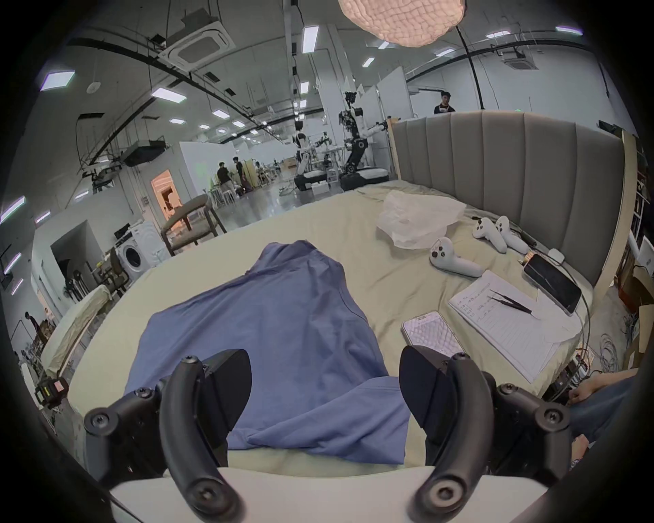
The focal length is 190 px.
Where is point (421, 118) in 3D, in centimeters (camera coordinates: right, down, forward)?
(42.6, -65.0, 65.0)

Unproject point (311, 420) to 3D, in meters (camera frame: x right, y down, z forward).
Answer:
(-0.020, 0.198, 0.190)

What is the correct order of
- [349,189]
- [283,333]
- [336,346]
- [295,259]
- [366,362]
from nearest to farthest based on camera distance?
[366,362] → [336,346] → [283,333] → [295,259] → [349,189]

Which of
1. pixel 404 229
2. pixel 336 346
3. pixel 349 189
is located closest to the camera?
pixel 336 346

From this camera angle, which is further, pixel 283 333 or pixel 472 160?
pixel 472 160

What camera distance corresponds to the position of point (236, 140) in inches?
245.98

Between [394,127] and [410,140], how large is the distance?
175 mm

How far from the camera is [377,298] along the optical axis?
370mm

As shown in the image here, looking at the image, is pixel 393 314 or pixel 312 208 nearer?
pixel 393 314

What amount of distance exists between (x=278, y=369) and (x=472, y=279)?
1.359 feet

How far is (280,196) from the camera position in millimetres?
4375

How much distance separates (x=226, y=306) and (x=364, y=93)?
430.0cm

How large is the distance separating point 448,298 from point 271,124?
27.546 ft

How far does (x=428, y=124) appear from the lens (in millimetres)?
620

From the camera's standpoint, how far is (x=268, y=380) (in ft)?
0.891

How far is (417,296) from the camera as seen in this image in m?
0.346

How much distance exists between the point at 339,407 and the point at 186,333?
0.434 meters

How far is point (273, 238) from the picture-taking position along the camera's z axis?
30.28 inches

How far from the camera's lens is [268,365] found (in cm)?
29.7

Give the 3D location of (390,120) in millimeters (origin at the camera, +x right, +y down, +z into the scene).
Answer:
(369, -830, 903)

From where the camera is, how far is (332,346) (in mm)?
301

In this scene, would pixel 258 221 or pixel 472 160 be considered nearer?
pixel 472 160

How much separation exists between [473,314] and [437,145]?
0.716 meters
